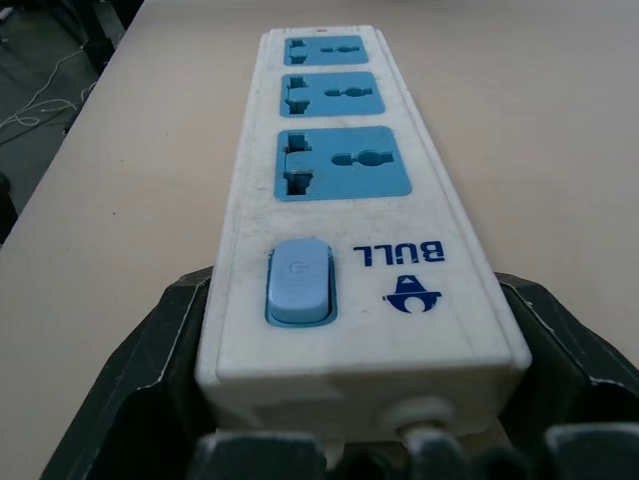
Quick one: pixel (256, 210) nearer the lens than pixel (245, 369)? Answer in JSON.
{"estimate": false}

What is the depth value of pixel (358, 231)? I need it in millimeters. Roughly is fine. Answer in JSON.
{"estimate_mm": 81}

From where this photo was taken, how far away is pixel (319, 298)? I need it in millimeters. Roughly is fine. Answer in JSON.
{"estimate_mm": 66}

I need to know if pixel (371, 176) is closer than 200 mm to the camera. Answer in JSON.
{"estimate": true}

